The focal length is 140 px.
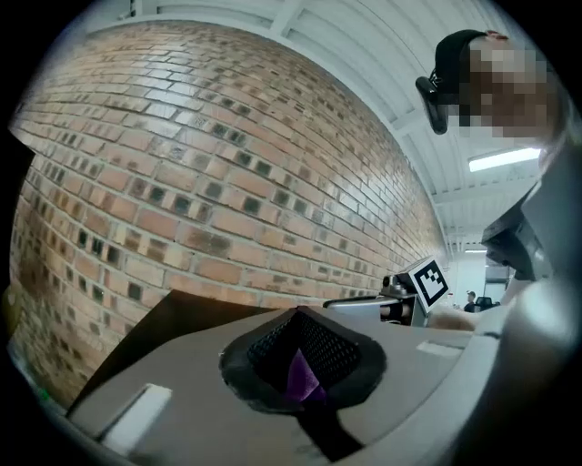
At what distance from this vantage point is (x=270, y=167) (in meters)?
0.389

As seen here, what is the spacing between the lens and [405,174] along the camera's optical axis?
3.158 ft

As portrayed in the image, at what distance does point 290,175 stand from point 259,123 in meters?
0.212

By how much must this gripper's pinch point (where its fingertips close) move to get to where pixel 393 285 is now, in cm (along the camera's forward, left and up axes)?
(8.1, -15.5, -3.2)

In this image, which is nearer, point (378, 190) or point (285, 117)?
point (285, 117)

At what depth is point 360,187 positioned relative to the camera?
59.3 centimetres

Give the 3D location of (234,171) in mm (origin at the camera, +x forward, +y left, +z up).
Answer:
(338, 166, 171)

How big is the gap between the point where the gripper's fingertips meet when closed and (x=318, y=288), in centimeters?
37.0

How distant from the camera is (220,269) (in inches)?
12.26

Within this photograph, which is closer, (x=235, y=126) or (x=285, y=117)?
(x=235, y=126)

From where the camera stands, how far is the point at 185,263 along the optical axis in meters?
0.273

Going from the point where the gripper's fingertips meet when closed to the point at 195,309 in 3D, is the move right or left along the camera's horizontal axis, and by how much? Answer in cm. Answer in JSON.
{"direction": "left", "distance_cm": 21.8}

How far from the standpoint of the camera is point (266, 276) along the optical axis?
1.204 ft

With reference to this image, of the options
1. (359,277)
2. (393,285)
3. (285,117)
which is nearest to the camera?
(393,285)

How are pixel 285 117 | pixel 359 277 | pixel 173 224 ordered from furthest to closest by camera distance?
pixel 359 277, pixel 285 117, pixel 173 224

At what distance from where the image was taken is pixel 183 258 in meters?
0.271

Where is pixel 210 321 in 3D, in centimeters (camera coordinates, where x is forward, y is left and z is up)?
(23.9, 18.2, -19.0)

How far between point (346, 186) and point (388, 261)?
0.511m

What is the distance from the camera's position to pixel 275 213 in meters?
0.390

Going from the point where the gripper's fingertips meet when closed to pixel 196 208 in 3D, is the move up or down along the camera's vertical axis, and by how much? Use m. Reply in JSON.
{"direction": "up", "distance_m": 0.115}

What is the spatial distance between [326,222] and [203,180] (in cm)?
40.3

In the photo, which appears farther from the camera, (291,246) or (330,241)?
(330,241)

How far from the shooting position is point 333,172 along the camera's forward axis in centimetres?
51.2

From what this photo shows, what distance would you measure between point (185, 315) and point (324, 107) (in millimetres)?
933

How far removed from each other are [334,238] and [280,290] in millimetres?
261

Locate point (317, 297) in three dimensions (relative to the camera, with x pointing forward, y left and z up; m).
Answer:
(0.444, -0.079, -0.218)

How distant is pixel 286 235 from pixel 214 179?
25.3 centimetres
